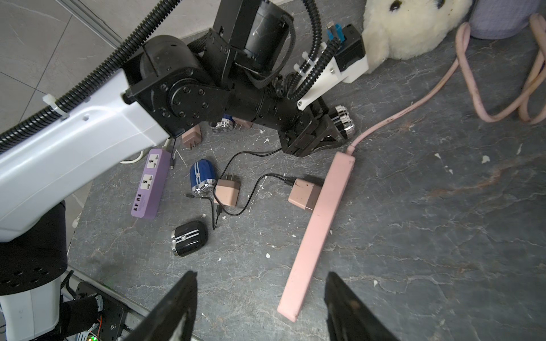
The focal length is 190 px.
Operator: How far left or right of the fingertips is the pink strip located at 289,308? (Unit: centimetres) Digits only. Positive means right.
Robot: +3.3
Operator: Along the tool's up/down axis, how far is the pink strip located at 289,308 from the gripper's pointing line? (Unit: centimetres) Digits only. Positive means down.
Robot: +18.0
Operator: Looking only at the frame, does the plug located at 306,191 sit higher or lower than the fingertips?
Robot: Higher.
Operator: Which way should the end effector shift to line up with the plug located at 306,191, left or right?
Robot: right
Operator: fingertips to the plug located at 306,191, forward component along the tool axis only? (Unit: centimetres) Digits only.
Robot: 19.6
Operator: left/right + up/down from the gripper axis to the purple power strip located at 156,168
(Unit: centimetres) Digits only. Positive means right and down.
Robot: -25.6, +11.1
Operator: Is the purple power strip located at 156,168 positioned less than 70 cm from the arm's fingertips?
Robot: Yes.
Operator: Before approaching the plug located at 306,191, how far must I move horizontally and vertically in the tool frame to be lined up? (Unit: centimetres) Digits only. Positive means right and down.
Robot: +6.6, +7.5
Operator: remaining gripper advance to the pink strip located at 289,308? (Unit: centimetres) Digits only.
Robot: 8.9
